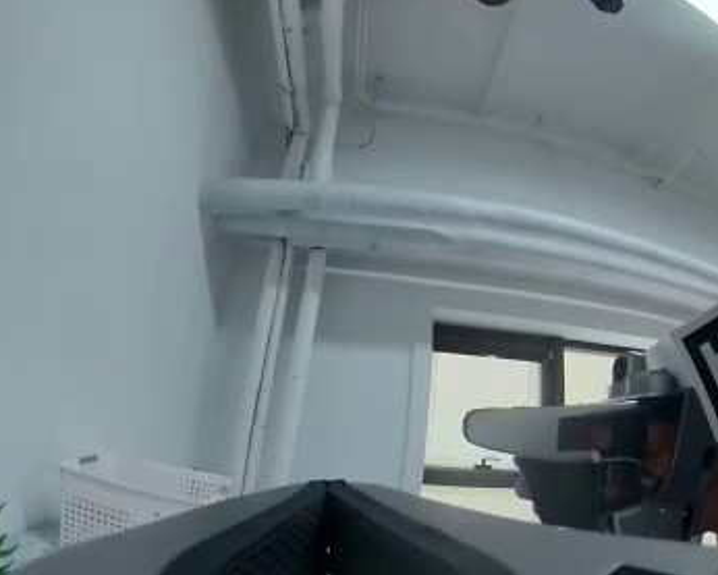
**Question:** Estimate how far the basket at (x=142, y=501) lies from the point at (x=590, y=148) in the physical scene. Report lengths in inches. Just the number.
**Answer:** 130.9

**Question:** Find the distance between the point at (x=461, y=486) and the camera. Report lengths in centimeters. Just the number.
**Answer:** 160.4

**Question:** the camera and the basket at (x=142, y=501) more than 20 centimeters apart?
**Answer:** yes

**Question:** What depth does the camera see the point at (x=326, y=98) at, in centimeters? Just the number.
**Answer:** 161.6

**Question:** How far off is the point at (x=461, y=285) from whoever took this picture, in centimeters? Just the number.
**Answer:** 181.0

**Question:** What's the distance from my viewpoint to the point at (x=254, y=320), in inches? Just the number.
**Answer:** 65.6

